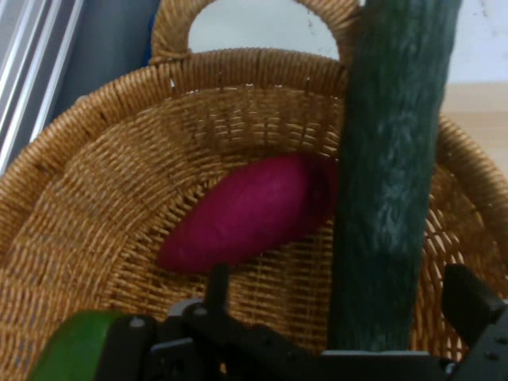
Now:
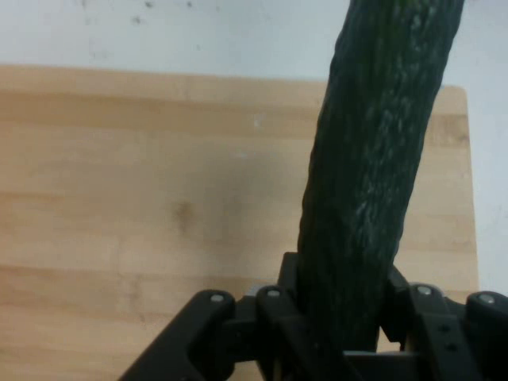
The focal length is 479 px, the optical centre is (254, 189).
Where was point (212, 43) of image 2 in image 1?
out of view
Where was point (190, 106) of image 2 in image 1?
out of view
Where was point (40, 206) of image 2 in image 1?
out of view
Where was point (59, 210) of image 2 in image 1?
out of view
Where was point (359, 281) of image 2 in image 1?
moved
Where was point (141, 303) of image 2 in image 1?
out of view
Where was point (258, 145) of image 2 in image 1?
out of view
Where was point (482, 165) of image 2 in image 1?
out of view
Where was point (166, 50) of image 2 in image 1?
out of view
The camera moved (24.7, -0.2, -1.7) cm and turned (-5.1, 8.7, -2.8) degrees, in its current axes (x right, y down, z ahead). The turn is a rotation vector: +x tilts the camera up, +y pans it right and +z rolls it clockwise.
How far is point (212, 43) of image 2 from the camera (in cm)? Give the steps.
Match in image 1: out of view, so can't triangulate
Estimated depth: about 36.1 cm
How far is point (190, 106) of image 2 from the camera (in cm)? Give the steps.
Match in image 1: out of view, so can't triangulate
Estimated depth: about 32.6 cm
